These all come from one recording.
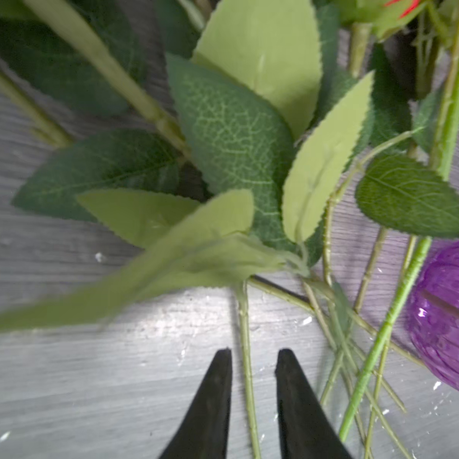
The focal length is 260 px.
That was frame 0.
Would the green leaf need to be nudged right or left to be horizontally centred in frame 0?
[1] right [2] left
2
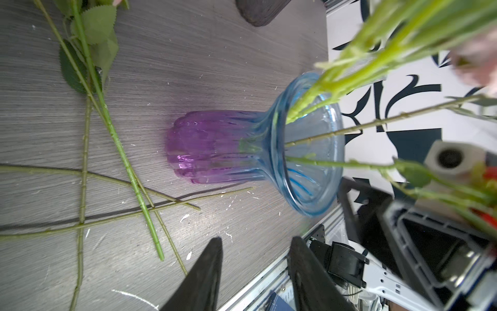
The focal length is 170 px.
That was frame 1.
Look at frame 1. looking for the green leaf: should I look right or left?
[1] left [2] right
1
